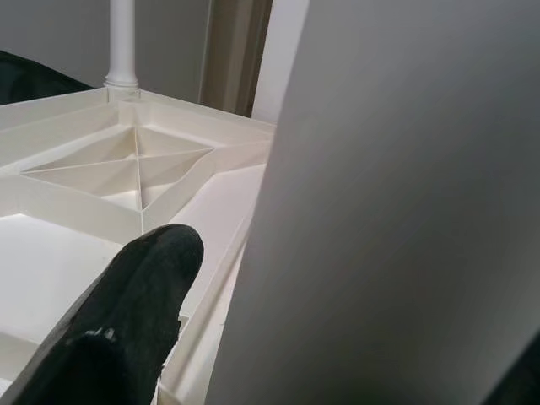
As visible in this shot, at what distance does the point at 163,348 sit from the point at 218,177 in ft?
1.076

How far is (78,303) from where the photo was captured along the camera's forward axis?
6.2 cm

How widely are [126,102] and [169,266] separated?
1.623 ft

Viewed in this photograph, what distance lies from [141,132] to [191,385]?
36.4 cm

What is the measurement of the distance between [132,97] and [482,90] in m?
0.541

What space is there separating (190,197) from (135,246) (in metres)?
0.260

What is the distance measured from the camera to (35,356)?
0.059 metres

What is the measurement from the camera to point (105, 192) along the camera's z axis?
30.7cm

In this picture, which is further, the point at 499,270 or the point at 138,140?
the point at 138,140

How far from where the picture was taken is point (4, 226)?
0.823 feet

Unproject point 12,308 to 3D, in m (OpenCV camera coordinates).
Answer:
(-0.147, 0.063, 0.194)

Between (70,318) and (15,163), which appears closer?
(70,318)

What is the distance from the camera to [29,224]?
26.0 centimetres

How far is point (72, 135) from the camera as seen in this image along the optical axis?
412 mm

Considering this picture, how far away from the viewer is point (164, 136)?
45.0 centimetres

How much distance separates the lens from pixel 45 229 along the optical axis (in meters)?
0.257

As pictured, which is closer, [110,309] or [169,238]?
[110,309]

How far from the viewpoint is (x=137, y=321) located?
0.205ft

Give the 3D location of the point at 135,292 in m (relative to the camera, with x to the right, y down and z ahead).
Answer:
(-0.025, 0.018, 0.064)

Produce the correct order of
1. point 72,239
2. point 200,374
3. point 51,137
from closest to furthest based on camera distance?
point 200,374 → point 72,239 → point 51,137

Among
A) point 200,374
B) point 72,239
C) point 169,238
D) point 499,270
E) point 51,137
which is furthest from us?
point 51,137

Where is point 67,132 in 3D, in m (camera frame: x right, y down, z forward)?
(-0.242, -0.078, 0.406)
